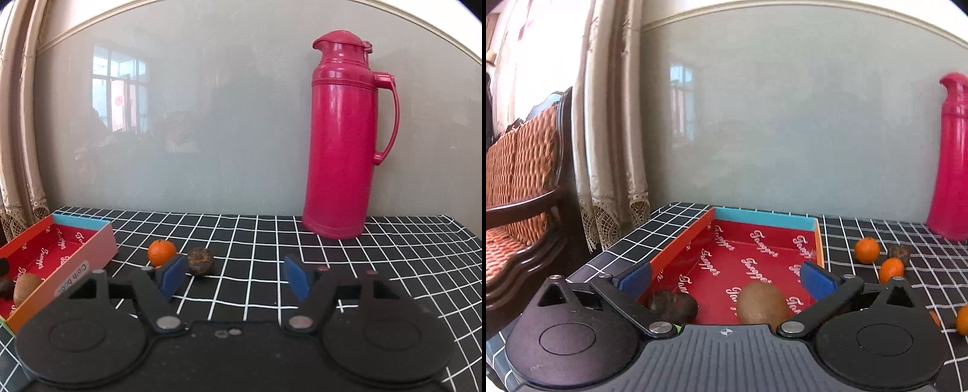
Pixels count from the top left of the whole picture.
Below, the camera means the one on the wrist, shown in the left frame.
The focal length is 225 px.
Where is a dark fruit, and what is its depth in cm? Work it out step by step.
Position in the image: (200, 261)
Edge pixels: (198, 247), (202, 276)
Apparent size = sqrt((202 - 198)**2 + (276 - 247)**2) = 29 px
True size ~ 4.2 cm
Depth = focal length * true size / apparent size = 225 * 4.2 / 29 = 32.6 cm
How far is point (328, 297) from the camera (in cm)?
6.8
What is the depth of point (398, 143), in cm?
41.8
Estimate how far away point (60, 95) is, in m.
0.452
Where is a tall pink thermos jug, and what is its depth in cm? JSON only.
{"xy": [343, 136], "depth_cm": 33.4}
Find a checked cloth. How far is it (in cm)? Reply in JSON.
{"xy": [361, 259], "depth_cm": 32.4}
